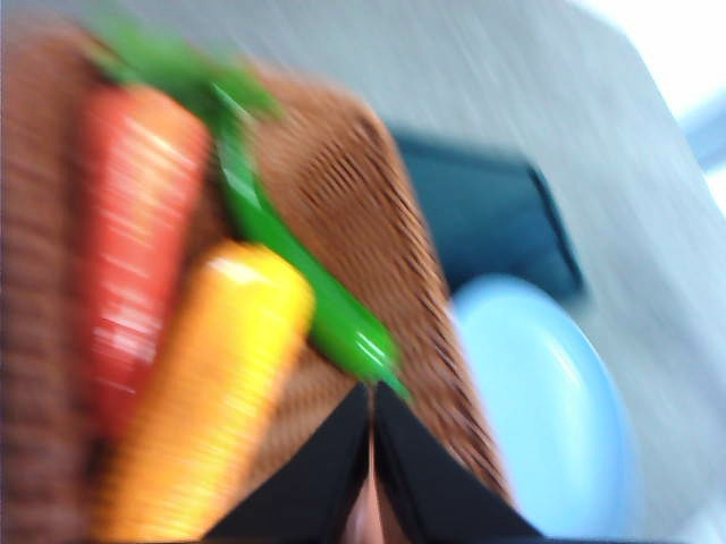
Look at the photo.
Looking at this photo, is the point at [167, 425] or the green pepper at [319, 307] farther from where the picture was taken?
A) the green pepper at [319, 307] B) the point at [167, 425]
A)
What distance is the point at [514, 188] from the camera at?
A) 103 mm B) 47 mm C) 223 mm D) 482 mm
D)
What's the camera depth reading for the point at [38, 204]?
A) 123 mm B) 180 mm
B)
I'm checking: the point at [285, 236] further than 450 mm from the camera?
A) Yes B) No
B)
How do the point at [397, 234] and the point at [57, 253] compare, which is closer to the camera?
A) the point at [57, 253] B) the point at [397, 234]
A)
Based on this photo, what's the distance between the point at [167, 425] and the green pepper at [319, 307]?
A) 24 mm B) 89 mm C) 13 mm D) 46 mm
B)
